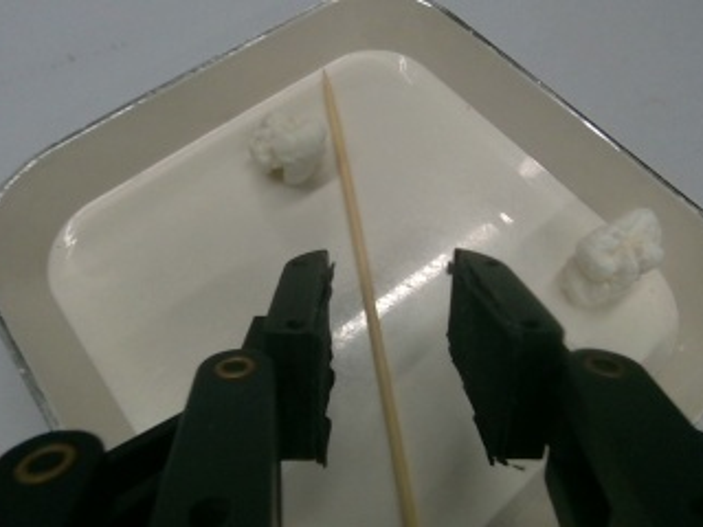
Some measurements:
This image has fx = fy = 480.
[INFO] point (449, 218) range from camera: 13.9 centimeters
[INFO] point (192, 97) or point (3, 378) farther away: point (192, 97)
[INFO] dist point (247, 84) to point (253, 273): 6.1 centimeters
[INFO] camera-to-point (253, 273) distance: 12.9 centimeters
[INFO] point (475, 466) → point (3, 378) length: 11.8 centimeters
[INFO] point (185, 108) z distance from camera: 13.9 centimeters
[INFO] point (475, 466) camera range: 11.2 centimeters
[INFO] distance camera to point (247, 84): 14.6 centimeters
